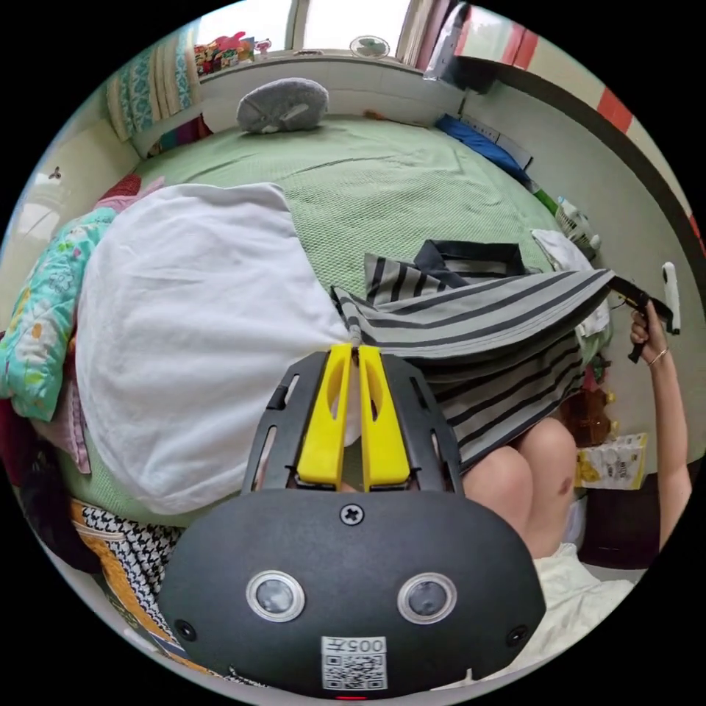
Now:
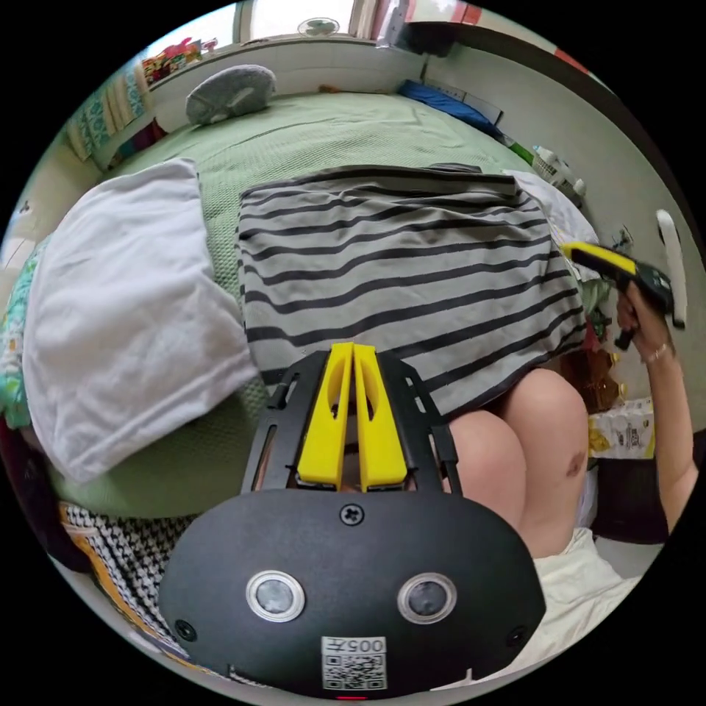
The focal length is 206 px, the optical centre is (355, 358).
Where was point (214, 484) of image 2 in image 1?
hidden
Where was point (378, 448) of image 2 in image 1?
moved
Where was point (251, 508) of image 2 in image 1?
on the gripper
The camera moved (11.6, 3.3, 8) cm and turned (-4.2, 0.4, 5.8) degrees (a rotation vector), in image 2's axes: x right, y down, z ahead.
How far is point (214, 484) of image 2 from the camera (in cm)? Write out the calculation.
Same point in image 1: hidden, so can't triangulate
Depth by eye ≈ 20.3 cm
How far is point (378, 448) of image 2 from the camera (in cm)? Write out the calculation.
Same point in image 1: it moved, so can't triangulate
Depth by eye ≈ 7.1 cm
